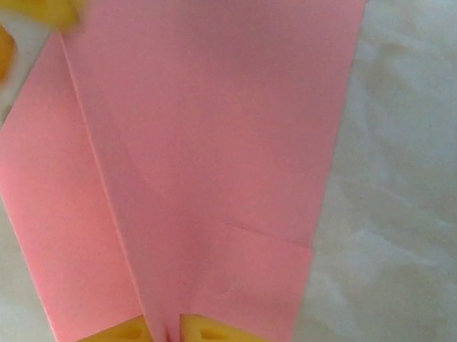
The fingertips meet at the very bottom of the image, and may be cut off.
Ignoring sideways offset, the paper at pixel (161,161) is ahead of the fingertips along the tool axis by 1.5 in.
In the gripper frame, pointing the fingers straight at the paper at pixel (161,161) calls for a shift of 0.1 in left and 1.1 in up.
